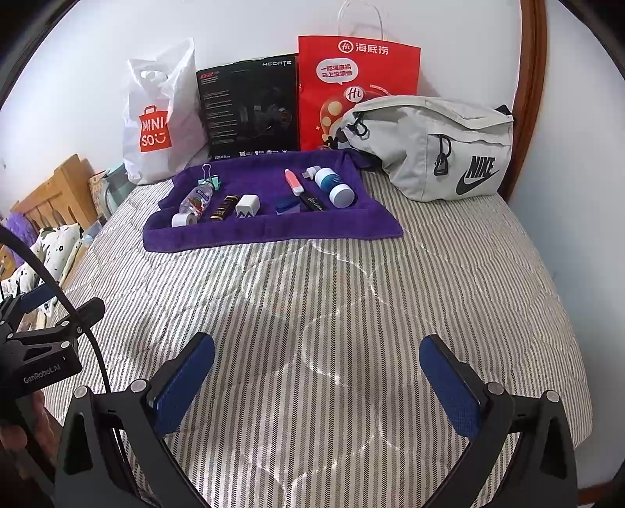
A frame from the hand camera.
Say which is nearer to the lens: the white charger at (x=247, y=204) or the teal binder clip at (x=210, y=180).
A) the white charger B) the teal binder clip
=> A
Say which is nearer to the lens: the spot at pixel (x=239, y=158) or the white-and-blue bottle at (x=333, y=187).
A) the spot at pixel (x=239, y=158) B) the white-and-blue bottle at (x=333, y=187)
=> B
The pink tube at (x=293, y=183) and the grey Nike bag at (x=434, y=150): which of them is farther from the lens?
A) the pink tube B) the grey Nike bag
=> A
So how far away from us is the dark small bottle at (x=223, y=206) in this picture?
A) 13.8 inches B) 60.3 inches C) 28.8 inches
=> A
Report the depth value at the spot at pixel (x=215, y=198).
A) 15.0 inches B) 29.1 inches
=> A
